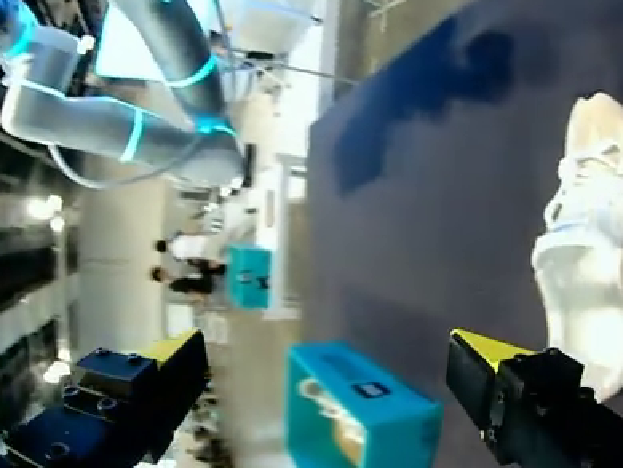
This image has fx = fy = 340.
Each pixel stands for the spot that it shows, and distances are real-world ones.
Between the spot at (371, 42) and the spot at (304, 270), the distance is 1966 mm.
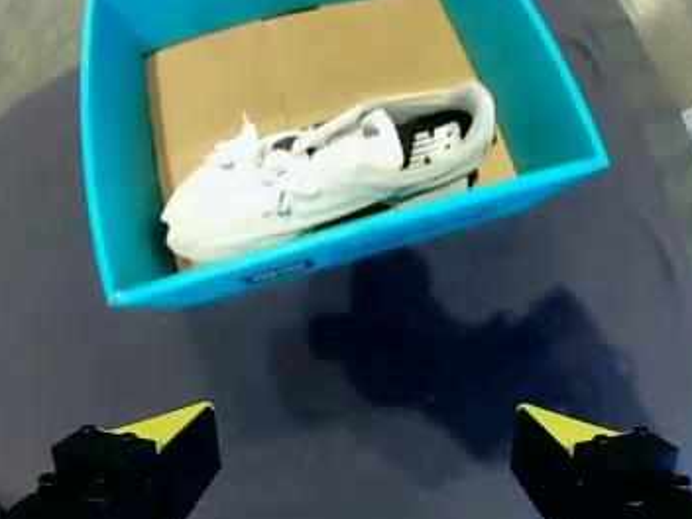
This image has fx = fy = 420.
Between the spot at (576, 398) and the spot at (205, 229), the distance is 401 mm.
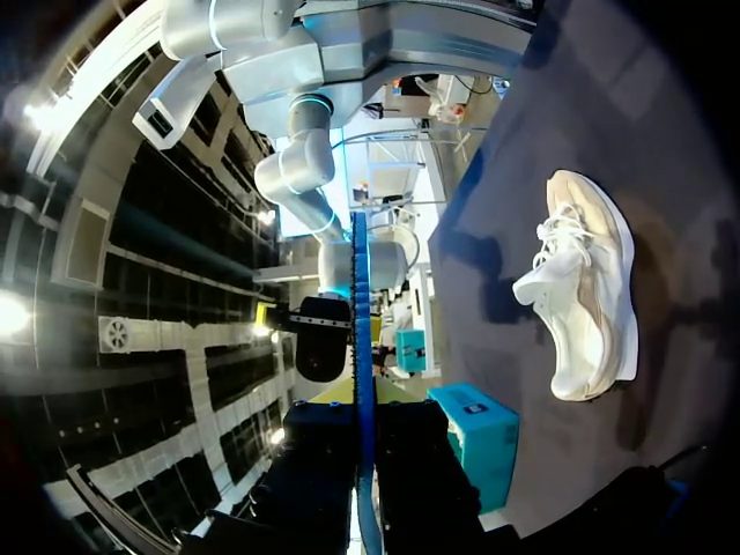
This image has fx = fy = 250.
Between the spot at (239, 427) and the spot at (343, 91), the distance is 6658 mm.
